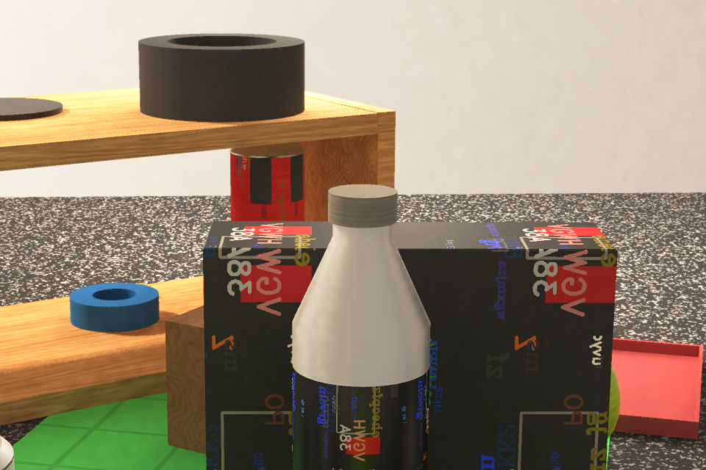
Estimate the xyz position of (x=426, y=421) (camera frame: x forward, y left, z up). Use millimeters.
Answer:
(628, -32, -83)

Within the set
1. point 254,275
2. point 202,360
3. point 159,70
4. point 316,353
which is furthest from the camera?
point 159,70

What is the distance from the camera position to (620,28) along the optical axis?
443.8 centimetres

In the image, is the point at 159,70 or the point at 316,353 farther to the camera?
the point at 159,70

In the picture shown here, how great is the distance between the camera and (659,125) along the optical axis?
4.623 meters

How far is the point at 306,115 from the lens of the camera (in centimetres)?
97.1

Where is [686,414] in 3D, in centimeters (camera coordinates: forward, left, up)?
(89.5, -21.1, -11.4)

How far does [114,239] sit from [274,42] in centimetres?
44.5

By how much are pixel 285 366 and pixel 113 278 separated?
1.834 feet

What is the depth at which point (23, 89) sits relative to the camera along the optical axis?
3.366m

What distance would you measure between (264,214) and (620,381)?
269mm

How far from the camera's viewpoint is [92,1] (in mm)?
3421

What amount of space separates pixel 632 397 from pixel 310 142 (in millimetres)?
310

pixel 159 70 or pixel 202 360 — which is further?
pixel 159 70

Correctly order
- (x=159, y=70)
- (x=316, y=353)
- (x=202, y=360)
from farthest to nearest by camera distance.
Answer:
(x=159, y=70)
(x=202, y=360)
(x=316, y=353)

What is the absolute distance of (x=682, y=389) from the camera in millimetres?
941

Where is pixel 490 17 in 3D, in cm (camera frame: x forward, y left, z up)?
(413.2, -40.0, 63.4)

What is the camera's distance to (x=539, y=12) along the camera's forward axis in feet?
13.897

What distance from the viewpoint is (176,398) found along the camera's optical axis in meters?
0.835

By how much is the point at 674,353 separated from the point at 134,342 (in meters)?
0.383

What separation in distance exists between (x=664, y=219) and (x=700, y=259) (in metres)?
0.169

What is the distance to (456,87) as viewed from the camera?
4112mm
